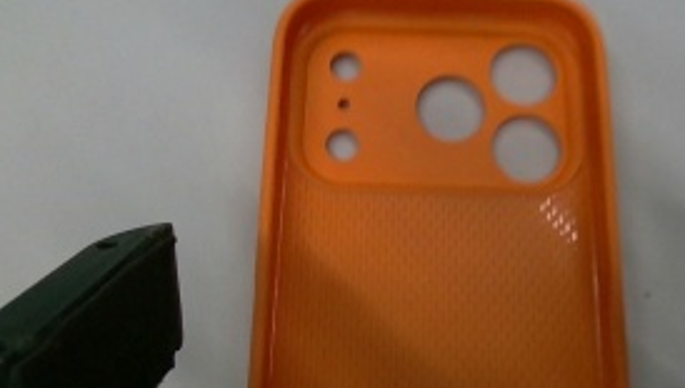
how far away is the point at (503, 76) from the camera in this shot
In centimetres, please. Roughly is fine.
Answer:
13
